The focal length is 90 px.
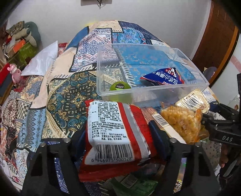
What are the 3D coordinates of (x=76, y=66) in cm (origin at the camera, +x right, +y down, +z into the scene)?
(-15.2, -10.6, 27.9)

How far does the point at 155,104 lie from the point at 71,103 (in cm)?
18.1

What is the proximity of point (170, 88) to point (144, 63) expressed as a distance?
7.03 inches

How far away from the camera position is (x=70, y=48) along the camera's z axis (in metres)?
0.336

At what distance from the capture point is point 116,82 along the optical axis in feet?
0.556

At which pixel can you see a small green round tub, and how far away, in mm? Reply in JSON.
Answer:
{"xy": [120, 87], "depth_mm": 164}

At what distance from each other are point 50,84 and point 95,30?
1.166 ft

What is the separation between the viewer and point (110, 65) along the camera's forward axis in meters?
0.264

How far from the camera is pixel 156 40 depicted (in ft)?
1.573

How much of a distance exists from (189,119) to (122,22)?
66.7 centimetres

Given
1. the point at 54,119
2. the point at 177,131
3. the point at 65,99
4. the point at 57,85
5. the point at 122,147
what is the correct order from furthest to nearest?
1. the point at 57,85
2. the point at 65,99
3. the point at 54,119
4. the point at 177,131
5. the point at 122,147

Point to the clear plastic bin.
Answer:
(150, 90)

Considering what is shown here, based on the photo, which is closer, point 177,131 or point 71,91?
point 177,131

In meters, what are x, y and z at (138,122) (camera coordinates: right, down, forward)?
(0.020, 0.028, 0.099)

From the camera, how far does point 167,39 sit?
1280 millimetres

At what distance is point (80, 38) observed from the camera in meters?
0.422

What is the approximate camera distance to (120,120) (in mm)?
94

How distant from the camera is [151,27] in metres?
1.087

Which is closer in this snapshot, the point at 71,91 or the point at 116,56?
the point at 71,91
